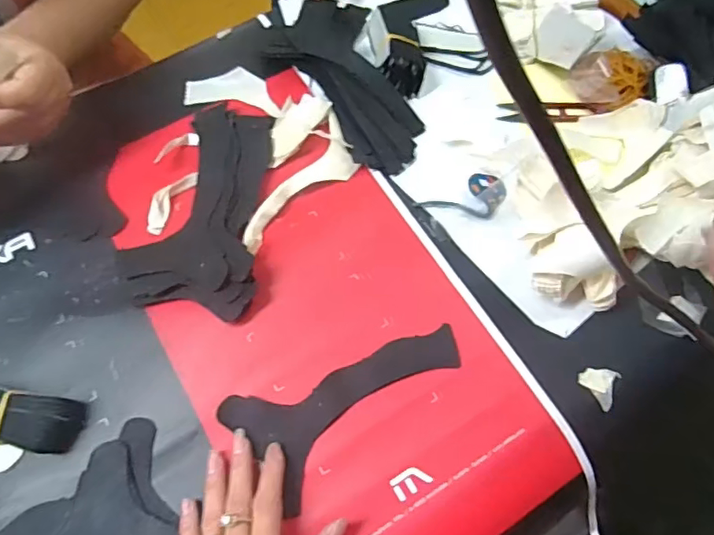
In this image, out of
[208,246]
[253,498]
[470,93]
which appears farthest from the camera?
[470,93]

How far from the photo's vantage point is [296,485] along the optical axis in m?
0.400

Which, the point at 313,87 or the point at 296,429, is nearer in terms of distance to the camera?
the point at 296,429

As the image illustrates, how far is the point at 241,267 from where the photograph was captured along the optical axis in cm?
44.2

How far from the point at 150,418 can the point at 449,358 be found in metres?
0.232

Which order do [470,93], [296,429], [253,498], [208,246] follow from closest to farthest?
[253,498] → [296,429] → [208,246] → [470,93]

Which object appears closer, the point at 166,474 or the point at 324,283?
the point at 166,474

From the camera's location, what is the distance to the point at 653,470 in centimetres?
101.9

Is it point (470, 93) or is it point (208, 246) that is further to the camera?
point (470, 93)

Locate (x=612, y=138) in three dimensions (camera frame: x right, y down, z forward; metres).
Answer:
(0.240, -0.121, 0.499)

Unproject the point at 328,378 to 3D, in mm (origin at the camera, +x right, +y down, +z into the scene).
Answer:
(-21, 86, 427)

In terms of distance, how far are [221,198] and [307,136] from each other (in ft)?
0.316

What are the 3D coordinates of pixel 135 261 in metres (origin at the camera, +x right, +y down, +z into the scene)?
(-0.185, -0.005, 0.474)

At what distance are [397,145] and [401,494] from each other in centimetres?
29.4

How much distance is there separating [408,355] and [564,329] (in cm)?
12.7

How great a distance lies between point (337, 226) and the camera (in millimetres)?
482

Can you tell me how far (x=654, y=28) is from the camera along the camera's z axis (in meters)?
0.499

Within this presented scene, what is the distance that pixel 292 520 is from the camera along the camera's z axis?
15.33 inches

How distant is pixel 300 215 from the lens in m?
0.486

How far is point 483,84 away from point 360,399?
325 millimetres

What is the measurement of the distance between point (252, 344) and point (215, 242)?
3.55 inches

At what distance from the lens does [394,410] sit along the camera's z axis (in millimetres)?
417

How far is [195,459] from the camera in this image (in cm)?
41.3
